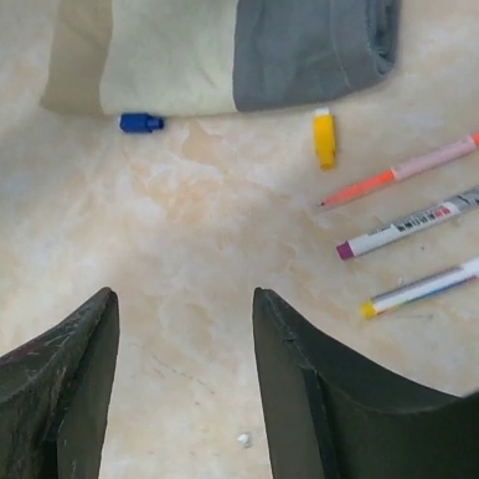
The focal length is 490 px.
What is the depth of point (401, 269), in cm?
28.2
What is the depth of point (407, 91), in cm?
31.4
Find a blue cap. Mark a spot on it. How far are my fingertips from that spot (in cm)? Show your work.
Where the fingertips would meet: pixel (187, 296), depth ≈ 14.9 cm
Blue cap: pixel (132, 123), depth ≈ 37.1 cm
Forward = object depth − fingertip depth = 37.1 − 14.9 = 22.2 cm
Right of the fingertips ≈ -4.8 cm
Down from the fingertips ≈ -10.1 cm
Total distance = √(forward² + right² + down²) = √(22.2² + (-4.8)² + (-10.1)²) = 24.9 cm
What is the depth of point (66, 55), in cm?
39.6
